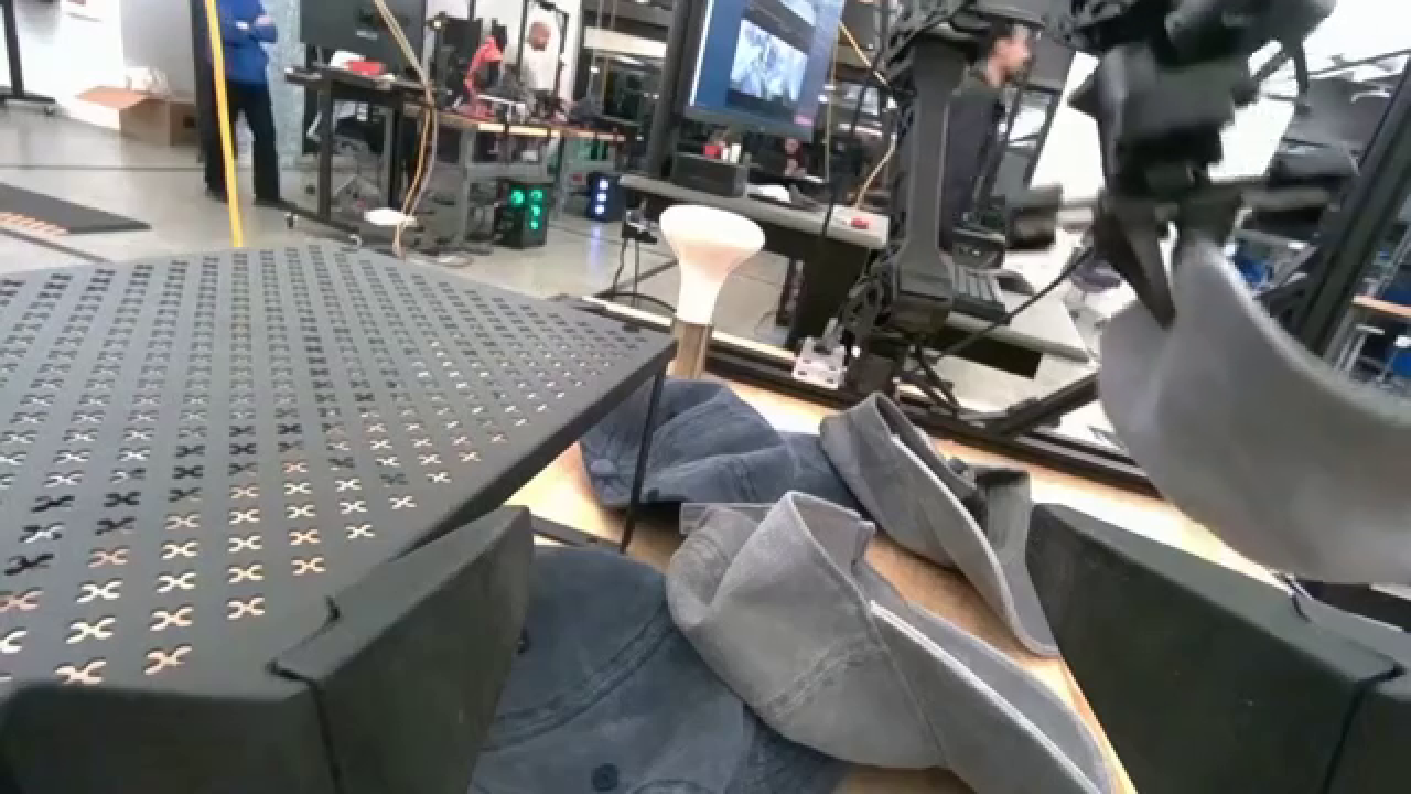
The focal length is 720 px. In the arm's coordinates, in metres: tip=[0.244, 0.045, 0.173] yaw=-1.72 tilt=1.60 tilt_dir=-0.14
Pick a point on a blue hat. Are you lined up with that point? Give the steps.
Blue hat: pixel (722, 459)
Going straight down, the gripper lands: below the picture
Offset right in the picture ~ 0.020 m
Offset up in the picture ~ 0.323 m
Picture right, in the arm's axes = (cos(yaw), sin(yaw)) = (cos(-1.72), sin(-1.72)) = (-0.149, -0.989)
Picture up, in the arm's axes = (-sin(yaw), cos(yaw)) = (0.989, -0.149)
Move = offset right * picture right + offset up * picture up = 0.020 * (-0.149, -0.989) + 0.323 * (0.989, -0.149) = (0.316, -0.068) m
Target = tip + move = (0.244, 0.045) + (0.316, -0.068) = (0.560, -0.023) m
Distance to move = sqrt(0.316**2 + (-0.068)**2) = 0.323 m
Lined up (within 0.02 m)? 0.323 >= 0.02, so no
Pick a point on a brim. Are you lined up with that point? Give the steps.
Brim: pixel (1021, 748)
Going straight down, the gripper lands: below the picture
Offset right in the picture ~ 0.135 m
Offset up in the picture ~ 0.113 m
Picture right, in the arm's axes = (cos(yaw), sin(yaw)) = (cos(-1.72), sin(-1.72)) = (-0.149, -0.989)
Picture up, in the arm's axes = (-sin(yaw), cos(yaw)) = (0.989, -0.149)
Move = offset right * picture right + offset up * picture up = 0.135 * (-0.149, -0.989) + 0.113 * (0.989, -0.149) = (0.092, -0.150) m
Target = tip + move = (0.244, 0.045) + (0.092, -0.150) = (0.336, -0.105) m
Distance to move = sqrt(0.092**2 + (-0.150)**2) = 0.176 m
Lined up (within 0.02 m)? 0.176 >= 0.02, so no
